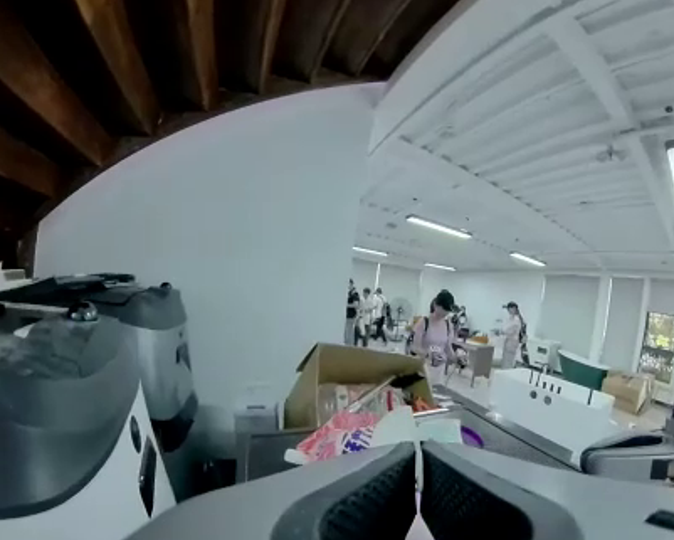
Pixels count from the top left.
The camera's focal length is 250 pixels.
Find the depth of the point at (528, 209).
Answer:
About 2797mm.
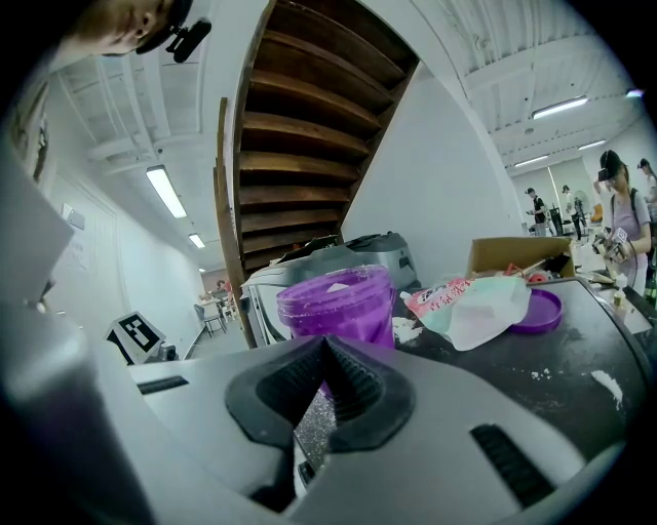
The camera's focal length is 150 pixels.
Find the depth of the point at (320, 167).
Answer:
About 1265mm.
